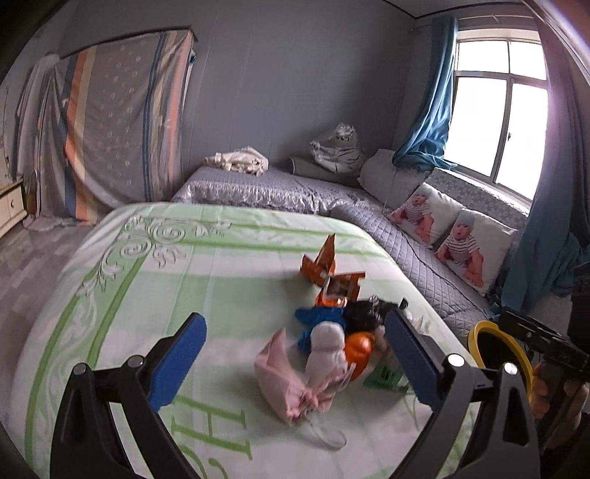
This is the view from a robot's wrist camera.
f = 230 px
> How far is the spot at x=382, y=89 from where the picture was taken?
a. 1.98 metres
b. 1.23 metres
a.
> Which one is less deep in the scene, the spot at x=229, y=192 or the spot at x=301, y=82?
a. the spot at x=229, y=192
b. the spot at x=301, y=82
a.
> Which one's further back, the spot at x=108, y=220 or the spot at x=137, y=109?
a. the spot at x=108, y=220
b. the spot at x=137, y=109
b.
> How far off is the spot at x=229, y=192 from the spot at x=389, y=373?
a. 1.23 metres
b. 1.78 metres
a.
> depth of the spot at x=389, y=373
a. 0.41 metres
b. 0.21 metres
b.
